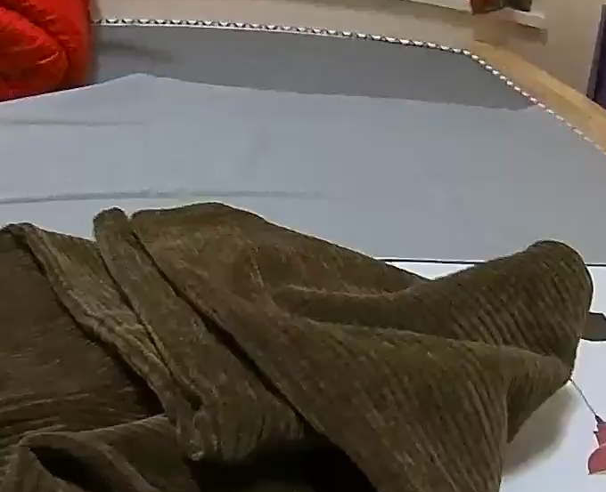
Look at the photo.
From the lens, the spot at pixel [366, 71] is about 1210mm away.
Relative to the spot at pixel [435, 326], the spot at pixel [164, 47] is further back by 793mm.
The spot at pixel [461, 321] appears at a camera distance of 389mm.
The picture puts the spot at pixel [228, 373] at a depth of 332mm.
